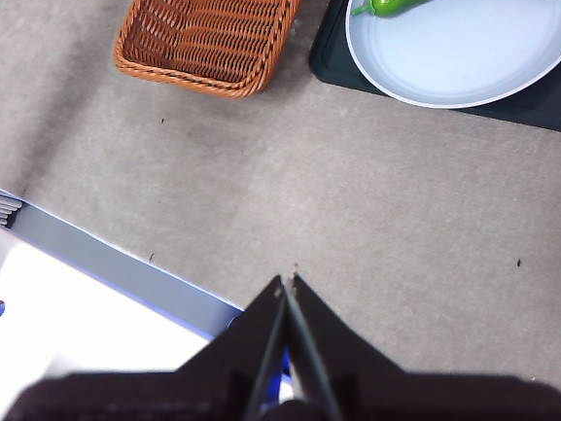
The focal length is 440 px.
Need depth of the plate at (454, 56) from the camera.
Answer:
That's 392 mm.
Work out how far the spot at pixel (49, 52) is from the camera's viewpoint.
Answer:
About 613 mm from the camera.
need distance the spot at pixel (495, 170) to the plate at (454, 56)
Answer:
My estimate is 111 mm.
Report the depth difference of the spot at pixel (7, 50) with respect to the spot at pixel (495, 170).
Answer:
It's 284 mm deeper.
